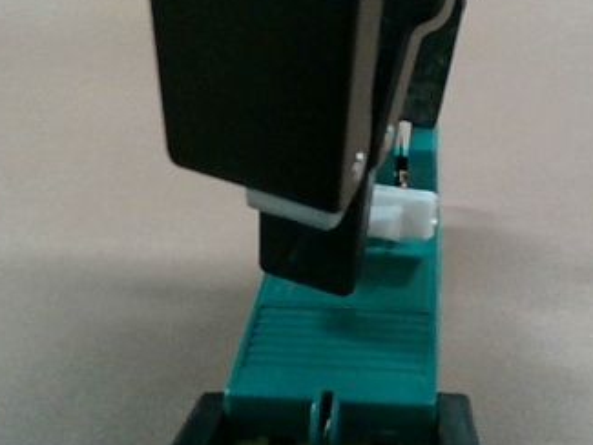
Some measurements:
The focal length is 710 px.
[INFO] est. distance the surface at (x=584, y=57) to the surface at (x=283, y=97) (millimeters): 312
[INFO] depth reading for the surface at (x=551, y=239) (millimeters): 228
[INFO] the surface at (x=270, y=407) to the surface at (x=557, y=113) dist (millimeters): 221
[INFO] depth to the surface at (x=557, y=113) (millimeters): 308
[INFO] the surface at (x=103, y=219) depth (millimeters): 264
